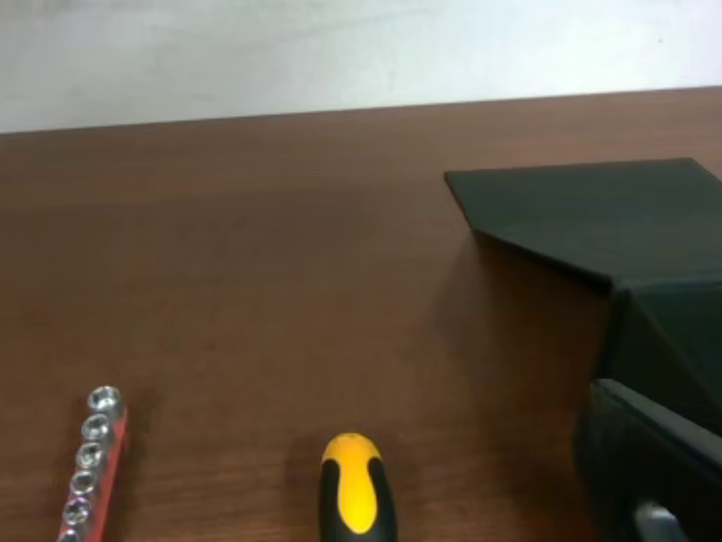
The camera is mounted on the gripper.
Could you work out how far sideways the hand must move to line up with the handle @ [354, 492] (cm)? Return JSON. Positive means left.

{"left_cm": -2.8}

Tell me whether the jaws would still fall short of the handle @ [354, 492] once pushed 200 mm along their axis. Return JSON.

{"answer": false}

